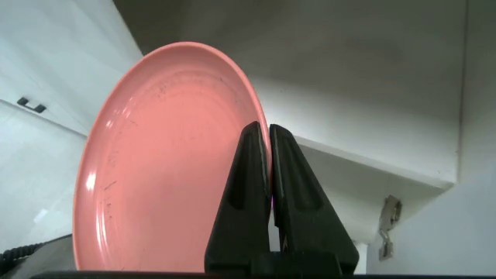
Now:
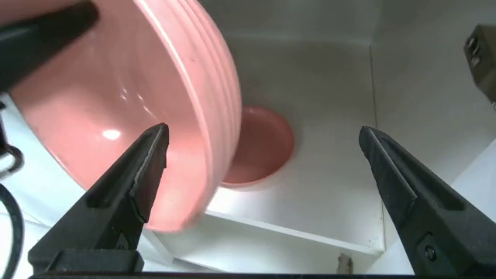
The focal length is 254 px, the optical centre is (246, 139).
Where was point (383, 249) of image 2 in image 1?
[454, 182]
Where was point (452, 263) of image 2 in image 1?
on the gripper
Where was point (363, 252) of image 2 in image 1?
[427, 184]
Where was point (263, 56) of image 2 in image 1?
out of view
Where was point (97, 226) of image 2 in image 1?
on the gripper
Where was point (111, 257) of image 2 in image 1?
on the gripper
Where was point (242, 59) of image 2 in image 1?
out of view
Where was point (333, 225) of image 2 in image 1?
[395, 152]
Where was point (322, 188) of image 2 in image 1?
[387, 115]
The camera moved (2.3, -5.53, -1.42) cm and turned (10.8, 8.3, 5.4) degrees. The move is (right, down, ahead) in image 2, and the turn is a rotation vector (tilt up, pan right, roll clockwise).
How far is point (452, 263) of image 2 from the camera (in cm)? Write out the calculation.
In image 1: it moves with the camera, so can't triangulate
Estimated depth ~ 6.6 cm
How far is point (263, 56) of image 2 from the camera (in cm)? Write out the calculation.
In image 1: out of view, so can't triangulate
Estimated depth ~ 63.7 cm
